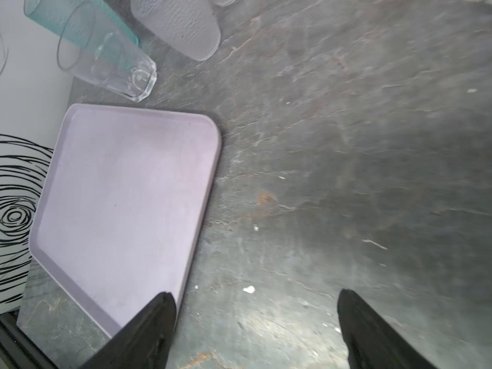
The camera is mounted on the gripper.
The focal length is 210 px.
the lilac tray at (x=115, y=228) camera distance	11.8 inches
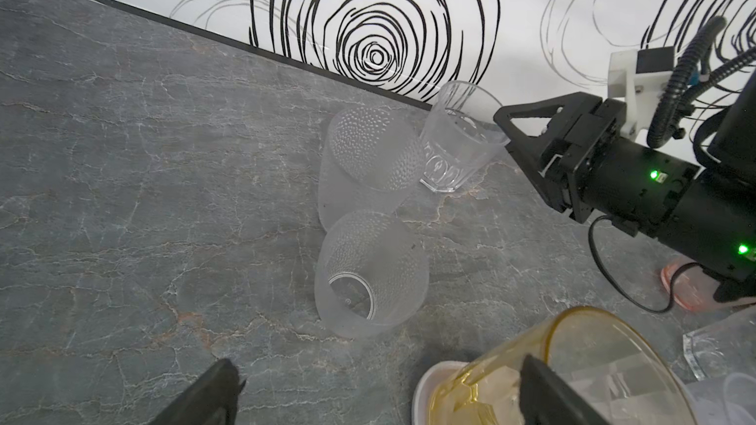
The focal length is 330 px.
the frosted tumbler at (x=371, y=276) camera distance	11.0 inches
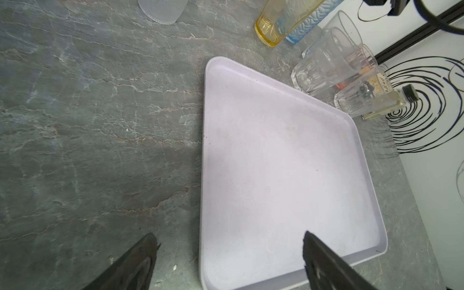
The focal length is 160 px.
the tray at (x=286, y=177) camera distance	9.4 inches
